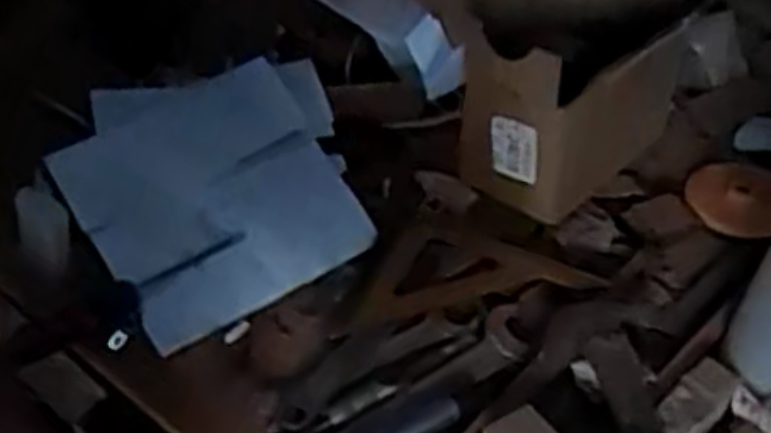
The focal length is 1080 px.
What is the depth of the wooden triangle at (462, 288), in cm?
88.5
